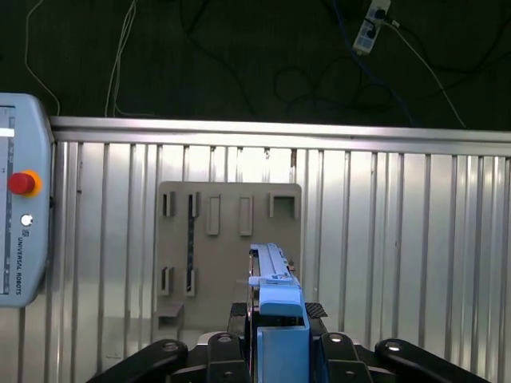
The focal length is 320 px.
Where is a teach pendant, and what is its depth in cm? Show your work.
Pixel: (25, 199)
Endpoints: (26, 94), (26, 306)
Size in the image = 306 - 94 = 212 px
Physical size ≈ 29.3 cm
Depth = focal length * physical size / size in the image = 320 * 29.3 / 212 = 44.2 cm
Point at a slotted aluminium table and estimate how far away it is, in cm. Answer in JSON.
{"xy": [399, 238], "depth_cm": 46.8}
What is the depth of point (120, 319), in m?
0.469
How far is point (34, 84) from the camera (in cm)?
132.7
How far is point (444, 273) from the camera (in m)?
0.467
